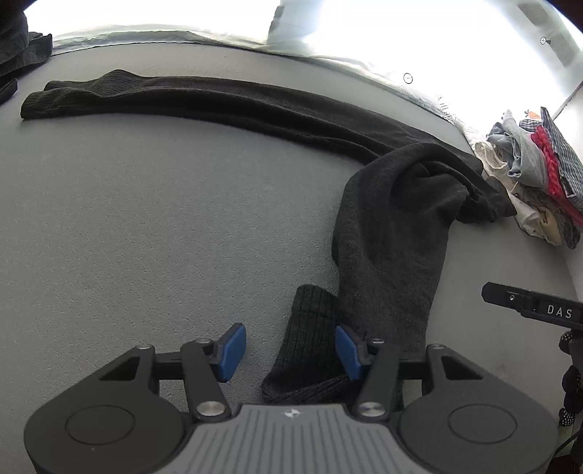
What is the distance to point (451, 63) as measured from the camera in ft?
1.432

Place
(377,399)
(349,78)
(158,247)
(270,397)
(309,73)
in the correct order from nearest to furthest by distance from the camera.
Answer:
1. (377,399)
2. (270,397)
3. (158,247)
4. (309,73)
5. (349,78)

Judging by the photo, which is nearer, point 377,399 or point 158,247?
point 377,399

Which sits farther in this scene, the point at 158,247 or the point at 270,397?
the point at 158,247

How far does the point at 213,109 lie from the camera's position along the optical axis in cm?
25.4

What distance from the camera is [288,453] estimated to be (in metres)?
0.046

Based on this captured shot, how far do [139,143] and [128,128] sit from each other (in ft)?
0.114

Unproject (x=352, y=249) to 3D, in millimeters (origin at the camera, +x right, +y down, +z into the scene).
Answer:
(46, -13, 198)

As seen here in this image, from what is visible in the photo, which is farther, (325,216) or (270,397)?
(325,216)

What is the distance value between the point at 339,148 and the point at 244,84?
167mm

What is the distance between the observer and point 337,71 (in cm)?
47.5

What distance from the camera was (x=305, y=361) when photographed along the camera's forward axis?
14.9cm

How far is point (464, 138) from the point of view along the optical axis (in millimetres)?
549

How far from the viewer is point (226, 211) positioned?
20.4 centimetres

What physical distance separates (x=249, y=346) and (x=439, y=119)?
0.707m

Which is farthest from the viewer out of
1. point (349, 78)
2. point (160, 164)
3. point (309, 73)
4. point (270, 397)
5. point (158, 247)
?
point (349, 78)

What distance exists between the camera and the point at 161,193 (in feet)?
0.637

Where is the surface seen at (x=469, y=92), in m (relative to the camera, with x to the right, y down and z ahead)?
(0.482, -0.468, 0.501)

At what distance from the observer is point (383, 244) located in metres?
0.226

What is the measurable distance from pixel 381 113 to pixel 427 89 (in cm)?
28.1

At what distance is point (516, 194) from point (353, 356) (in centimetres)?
59.5

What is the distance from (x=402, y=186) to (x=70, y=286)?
12.52 inches

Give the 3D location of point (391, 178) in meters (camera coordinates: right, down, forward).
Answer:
(0.102, -0.089, 0.250)
